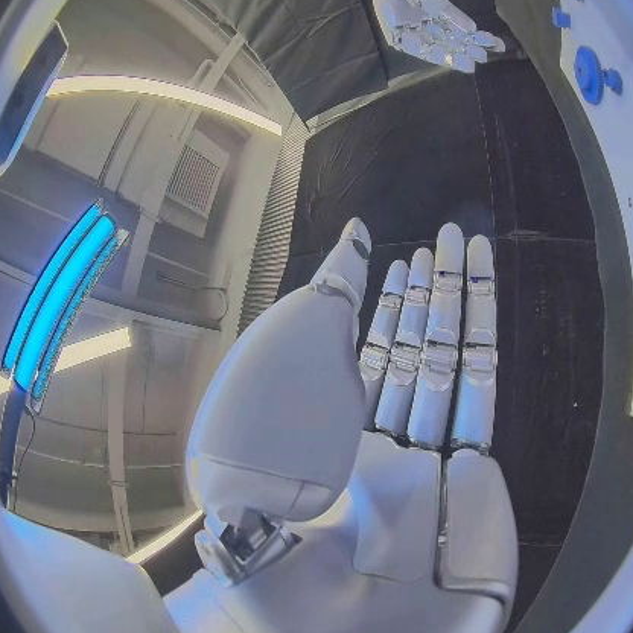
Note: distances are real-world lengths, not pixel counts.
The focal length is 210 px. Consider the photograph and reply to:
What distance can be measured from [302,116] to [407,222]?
1.013 meters

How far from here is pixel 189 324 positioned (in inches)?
71.72

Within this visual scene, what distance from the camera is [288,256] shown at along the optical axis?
1.227m

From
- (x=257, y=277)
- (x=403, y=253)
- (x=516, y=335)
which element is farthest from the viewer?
(x=257, y=277)

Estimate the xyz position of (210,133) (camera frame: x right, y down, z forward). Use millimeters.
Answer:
(-1243, -1665, 1847)

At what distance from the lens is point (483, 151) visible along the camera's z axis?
1.715 ft

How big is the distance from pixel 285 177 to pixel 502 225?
4.686ft

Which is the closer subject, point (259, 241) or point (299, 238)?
point (299, 238)

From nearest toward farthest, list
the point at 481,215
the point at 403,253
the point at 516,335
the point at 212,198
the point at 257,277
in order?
the point at 516,335 < the point at 481,215 < the point at 403,253 < the point at 257,277 < the point at 212,198

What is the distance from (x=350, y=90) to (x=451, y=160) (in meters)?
0.770

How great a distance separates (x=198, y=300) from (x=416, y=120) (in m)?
2.209

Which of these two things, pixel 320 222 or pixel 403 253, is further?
pixel 320 222

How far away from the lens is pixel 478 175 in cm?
53.8

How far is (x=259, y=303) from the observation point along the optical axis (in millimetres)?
1411

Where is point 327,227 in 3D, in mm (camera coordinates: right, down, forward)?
(56, -369, 1025)

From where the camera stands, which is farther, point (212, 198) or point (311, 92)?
point (212, 198)

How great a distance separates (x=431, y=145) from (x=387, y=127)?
0.287 meters

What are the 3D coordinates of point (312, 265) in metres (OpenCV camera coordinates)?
(-0.021, -0.213, 1.061)

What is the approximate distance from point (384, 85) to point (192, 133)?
2013 millimetres

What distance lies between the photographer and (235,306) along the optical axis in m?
1.697

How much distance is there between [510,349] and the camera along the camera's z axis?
0.425 meters

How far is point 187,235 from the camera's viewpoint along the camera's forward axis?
1917 mm

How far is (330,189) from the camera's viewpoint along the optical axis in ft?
3.461
